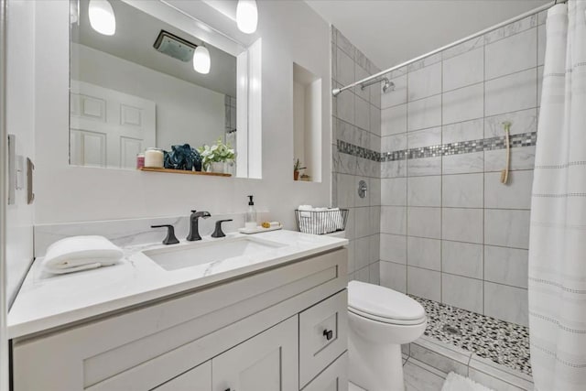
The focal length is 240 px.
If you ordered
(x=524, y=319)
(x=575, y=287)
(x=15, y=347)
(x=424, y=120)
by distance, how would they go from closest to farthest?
(x=15, y=347)
(x=575, y=287)
(x=524, y=319)
(x=424, y=120)

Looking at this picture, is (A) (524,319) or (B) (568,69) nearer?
(B) (568,69)

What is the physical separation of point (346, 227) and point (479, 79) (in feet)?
5.35

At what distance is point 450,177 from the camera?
83.4 inches

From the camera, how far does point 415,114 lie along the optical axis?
2312 mm

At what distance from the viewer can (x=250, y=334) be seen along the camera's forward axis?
2.16 ft

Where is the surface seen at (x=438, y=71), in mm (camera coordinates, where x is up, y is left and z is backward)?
(1111, -1304, -2195)

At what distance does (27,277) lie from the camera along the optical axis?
1.84 feet

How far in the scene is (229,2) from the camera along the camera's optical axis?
4.13 feet

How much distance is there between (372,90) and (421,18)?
665mm

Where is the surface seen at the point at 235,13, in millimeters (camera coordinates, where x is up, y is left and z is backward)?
(961, 302, -1288)

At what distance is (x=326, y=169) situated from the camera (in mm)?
1822

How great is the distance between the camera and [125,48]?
39.9 inches

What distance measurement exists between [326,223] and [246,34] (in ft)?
3.78

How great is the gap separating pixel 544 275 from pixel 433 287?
45.0 inches

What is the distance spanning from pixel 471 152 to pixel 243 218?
196cm

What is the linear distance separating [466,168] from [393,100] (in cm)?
95

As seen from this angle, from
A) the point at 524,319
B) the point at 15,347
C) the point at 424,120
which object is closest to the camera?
the point at 15,347

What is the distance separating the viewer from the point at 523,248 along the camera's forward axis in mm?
1797

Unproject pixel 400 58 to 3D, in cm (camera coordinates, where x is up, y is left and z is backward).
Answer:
(130, -102, -231)

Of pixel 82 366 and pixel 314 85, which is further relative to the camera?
pixel 314 85

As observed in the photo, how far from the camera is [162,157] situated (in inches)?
39.8

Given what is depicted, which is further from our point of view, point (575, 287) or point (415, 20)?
point (415, 20)
